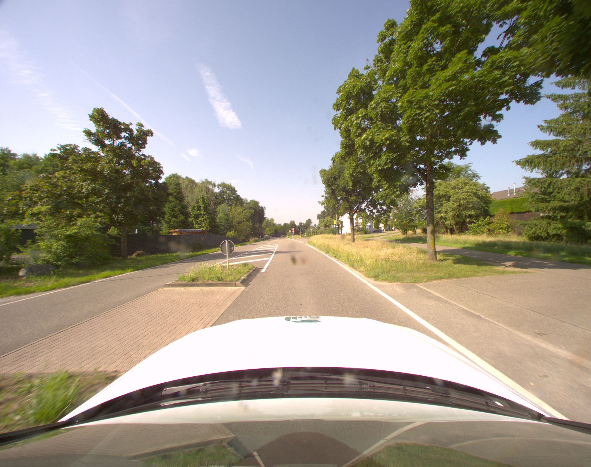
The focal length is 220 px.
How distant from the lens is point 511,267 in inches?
264

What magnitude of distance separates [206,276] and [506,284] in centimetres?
775

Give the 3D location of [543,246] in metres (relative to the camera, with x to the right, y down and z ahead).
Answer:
(11.37, 0.65, 10.32)

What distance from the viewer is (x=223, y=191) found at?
63733mm

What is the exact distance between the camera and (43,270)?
8463 millimetres

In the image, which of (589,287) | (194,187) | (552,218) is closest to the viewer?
(589,287)

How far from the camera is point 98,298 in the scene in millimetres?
5238

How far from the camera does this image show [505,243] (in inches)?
488

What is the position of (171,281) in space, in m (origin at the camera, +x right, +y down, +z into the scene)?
(-3.68, 1.38, 6.36)

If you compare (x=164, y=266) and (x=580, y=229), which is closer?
(x=164, y=266)

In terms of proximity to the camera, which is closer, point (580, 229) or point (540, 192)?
point (580, 229)

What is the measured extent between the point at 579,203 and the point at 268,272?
18966mm

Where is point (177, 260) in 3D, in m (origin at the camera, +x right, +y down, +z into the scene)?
(-6.98, 1.64, 12.69)

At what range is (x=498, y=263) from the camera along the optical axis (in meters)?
7.59

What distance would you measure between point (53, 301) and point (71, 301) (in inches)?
15.8

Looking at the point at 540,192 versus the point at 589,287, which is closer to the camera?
the point at 589,287

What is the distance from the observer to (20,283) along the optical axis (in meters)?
7.17

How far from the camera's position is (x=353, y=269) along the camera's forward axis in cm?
825

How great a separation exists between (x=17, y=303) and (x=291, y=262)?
8229 mm

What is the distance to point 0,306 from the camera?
505 cm

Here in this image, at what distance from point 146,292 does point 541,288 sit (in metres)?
8.99

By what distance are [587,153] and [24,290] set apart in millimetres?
25922

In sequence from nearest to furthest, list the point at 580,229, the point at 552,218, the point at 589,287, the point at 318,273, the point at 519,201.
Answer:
the point at 589,287 < the point at 318,273 < the point at 580,229 < the point at 552,218 < the point at 519,201
